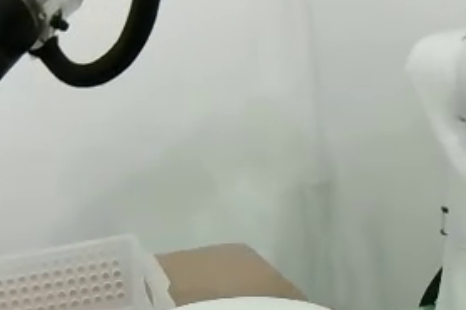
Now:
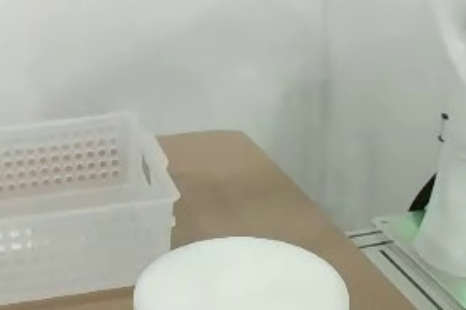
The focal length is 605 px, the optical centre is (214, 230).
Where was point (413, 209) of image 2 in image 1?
[423, 304]
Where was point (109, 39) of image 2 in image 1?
[110, 159]
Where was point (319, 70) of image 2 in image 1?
[319, 175]
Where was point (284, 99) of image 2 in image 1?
[287, 206]
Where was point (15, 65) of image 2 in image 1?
[19, 190]
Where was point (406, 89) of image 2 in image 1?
[407, 184]
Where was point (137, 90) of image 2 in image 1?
[141, 209]
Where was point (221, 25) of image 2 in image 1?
[219, 139]
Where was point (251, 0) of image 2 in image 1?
[246, 111]
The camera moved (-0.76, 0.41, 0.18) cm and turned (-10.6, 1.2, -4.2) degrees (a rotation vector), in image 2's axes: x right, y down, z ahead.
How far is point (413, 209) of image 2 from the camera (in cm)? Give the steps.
Same point in image 1: (423, 304)
Lens distortion: too large to triangulate
Depth by eye ≈ 82.8 cm
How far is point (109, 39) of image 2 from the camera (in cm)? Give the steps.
Same point in image 1: (110, 159)
Lens distortion: too large to triangulate
Depth by eye ≈ 128.2 cm
